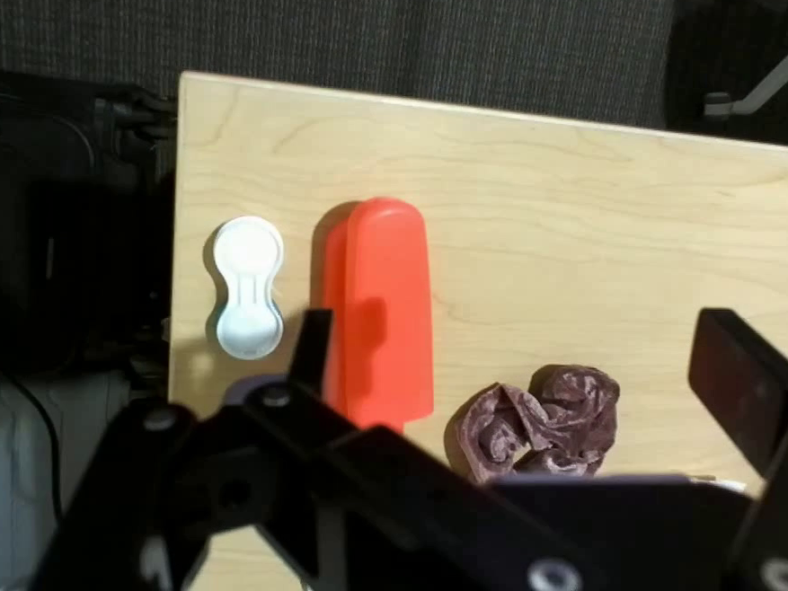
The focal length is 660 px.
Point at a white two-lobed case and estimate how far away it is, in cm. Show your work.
Pixel: (249, 291)
Opposite edges: (247, 216), (247, 359)
Apparent size = 359 − 216 = 143 px
Physical size ≈ 6.7 cm
Depth = focal length × physical size ÷ apparent size = 660 × 6.7 ÷ 143 = 30.9 cm
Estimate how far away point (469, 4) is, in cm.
107.7
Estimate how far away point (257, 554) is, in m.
0.363
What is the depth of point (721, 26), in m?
1.165
